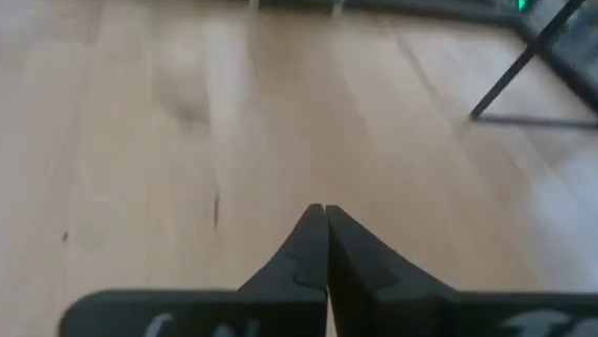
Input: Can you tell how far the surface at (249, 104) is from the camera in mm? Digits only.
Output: 293
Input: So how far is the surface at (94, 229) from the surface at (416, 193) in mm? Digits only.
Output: 232
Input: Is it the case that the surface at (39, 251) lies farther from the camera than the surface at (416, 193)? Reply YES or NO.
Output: NO
